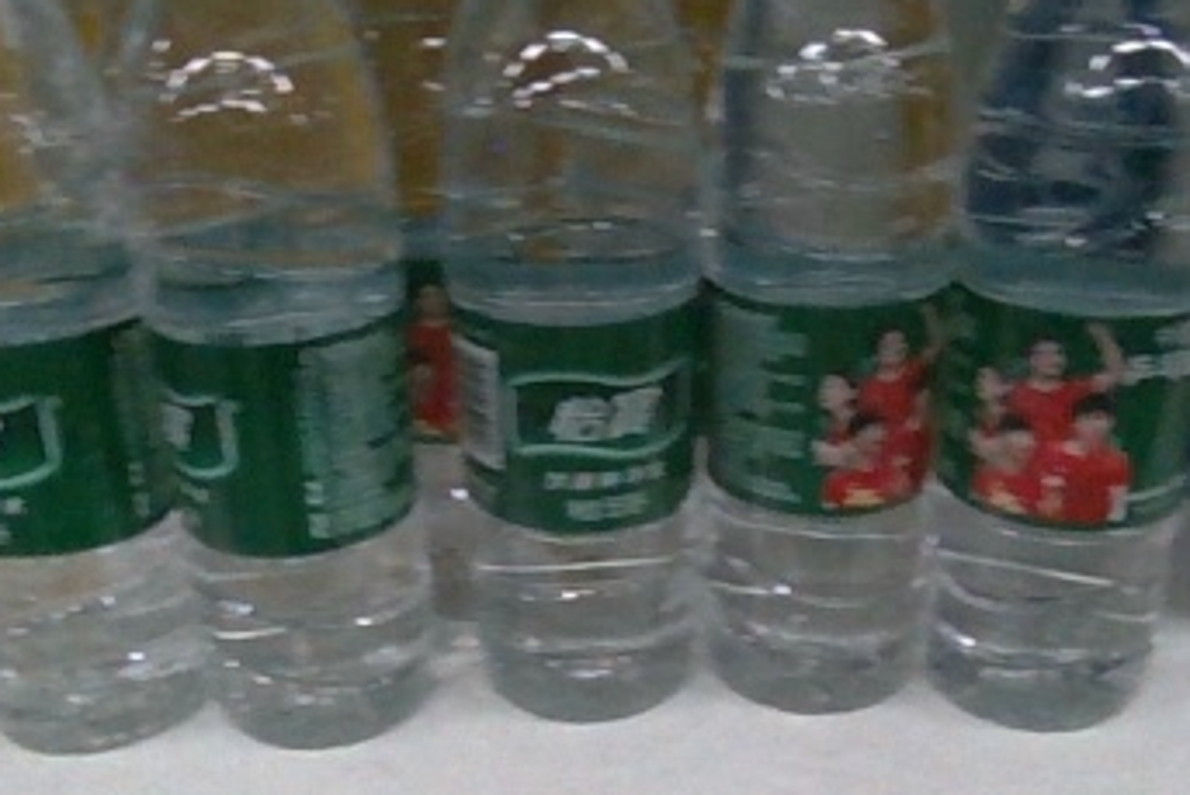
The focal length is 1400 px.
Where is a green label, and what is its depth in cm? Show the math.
Position in the image: (36, 456)
Opposite edges: (22, 344), (42, 554)
Size in the image = √((42 - 22)² + (554 - 344)²) = 211 px
Real size ≈ 5.2 cm
Depth = focal length × real size / size in the image = 1400 × 5.2 / 211 = 34.5 cm
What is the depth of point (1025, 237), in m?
0.32
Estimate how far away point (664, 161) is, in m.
0.32
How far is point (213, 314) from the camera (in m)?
0.31
